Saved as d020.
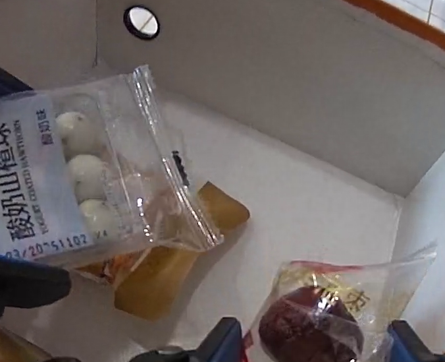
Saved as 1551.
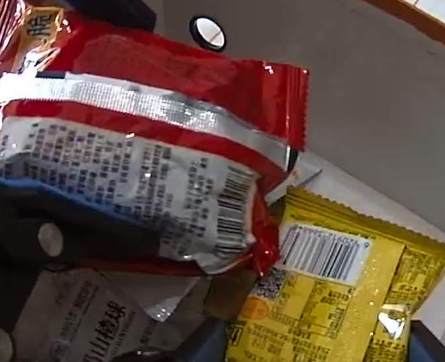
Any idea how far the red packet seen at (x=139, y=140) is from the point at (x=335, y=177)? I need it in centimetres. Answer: about 14.8 centimeters
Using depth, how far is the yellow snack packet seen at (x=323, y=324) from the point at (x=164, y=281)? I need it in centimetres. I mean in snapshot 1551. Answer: about 5.9 centimeters
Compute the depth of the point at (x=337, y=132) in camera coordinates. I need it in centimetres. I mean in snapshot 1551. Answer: about 24.4 centimeters
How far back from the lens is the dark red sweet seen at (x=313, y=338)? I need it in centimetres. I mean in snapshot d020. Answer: about 13.5 centimeters
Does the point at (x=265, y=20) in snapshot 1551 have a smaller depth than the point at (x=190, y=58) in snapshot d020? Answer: yes
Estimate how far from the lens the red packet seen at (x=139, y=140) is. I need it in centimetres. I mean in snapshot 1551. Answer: about 14.3 centimeters
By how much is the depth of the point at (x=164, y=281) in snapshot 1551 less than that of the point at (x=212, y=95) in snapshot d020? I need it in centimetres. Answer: 11.9 centimeters
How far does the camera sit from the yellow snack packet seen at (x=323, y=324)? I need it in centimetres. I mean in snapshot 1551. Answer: about 13.6 centimeters
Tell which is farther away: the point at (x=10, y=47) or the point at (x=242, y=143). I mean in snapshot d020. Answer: the point at (x=242, y=143)
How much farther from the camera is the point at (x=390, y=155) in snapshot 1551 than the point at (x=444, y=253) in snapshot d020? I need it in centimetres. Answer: 4.6 centimeters
